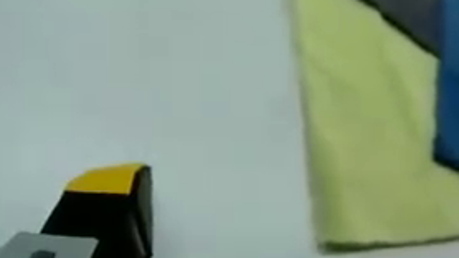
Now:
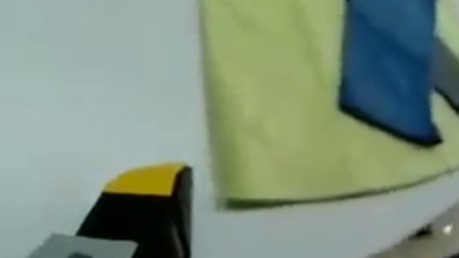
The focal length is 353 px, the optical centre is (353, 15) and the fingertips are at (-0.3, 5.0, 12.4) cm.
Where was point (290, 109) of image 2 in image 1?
[385, 162]
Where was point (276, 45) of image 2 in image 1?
[372, 106]
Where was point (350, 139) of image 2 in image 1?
[445, 188]
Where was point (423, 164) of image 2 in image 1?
out of view
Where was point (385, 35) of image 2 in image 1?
out of view
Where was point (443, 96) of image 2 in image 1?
out of view
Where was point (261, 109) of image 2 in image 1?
[358, 164]
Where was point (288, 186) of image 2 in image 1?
[383, 230]
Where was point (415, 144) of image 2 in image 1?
out of view
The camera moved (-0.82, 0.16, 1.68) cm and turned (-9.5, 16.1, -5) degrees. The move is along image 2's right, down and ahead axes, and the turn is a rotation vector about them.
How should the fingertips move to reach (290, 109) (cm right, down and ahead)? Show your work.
In image 1: (385, 162)
Lens distortion: too large to triangulate
Depth: about 17.7 cm
Right of the camera: about -3.3 cm
Down from the camera: about 4.8 cm
From the fingertips = (right, down, depth) - fingertips = (-3.3, 4.8, 17.7) - (-0.3, 5.0, 12.4) = (-3.0, -0.2, 5.3) cm
Would closing now pinch that exact spot? no
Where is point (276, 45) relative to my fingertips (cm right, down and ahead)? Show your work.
In image 1: (372, 106)
Lens distortion: small
With the camera's turn undone = (372, 106) rotated by (9.5, -16.1, 5) degrees = (267, 44)
Shift in x = 267 - 276 = -9 px, too small to triangulate
Depth: about 20.0 cm
Right of the camera = (x - centre x) * depth / focal length = (276 - 353) * 20.0 / 353 = -4.4 cm
Down from the camera = (y - centre y) * depth / focal length = (45 - 15) * 20.0 / 353 = 1.7 cm
From the fingertips = (right, down, depth) - fingertips = (-4.4, 1.7, 20.0) - (-0.3, 5.0, 12.4) = (-4.1, -3.3, 7.6) cm
Would closing now pinch that exact spot? no
